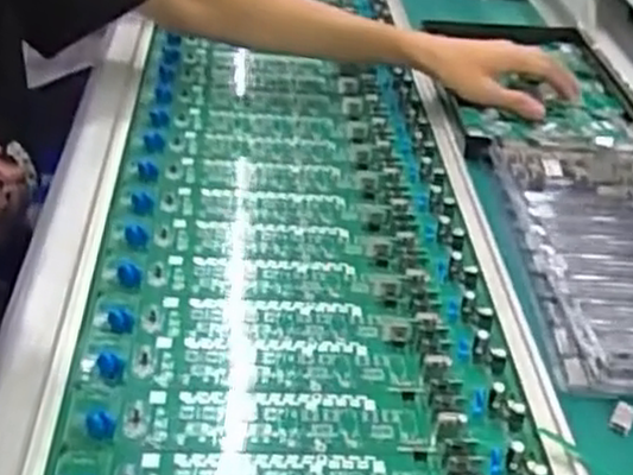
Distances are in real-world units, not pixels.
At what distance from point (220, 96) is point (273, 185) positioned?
0.17 m

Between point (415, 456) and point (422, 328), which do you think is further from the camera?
point (422, 328)

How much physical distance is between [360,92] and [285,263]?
0.31 meters

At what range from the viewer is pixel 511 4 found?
115.6 centimetres

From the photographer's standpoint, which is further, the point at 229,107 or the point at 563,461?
the point at 229,107

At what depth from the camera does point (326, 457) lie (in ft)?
1.69

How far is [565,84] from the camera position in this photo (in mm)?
878

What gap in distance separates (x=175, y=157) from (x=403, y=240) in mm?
229

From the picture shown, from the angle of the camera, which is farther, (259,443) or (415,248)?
(415,248)

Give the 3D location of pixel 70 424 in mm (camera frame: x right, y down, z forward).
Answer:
(-143, 109, 515)

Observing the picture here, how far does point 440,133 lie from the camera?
0.84 metres

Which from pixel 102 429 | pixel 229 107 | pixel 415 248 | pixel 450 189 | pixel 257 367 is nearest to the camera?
pixel 102 429

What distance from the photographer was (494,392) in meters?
0.55

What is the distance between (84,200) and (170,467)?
0.26m

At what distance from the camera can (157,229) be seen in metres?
0.68

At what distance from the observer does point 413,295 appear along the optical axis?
62.7 centimetres

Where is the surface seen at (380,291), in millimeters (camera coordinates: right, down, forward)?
(47, 39, 637)

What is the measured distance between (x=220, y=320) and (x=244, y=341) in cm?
2.6

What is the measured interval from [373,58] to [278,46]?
0.342 feet

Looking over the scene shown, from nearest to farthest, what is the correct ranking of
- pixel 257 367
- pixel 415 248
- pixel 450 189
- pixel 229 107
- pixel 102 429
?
pixel 102 429, pixel 257 367, pixel 415 248, pixel 450 189, pixel 229 107

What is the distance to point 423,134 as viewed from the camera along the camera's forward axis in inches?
32.83

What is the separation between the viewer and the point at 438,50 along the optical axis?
86.5 cm

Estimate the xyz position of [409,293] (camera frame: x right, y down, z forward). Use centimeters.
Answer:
(6.7, 4.1, 62.9)
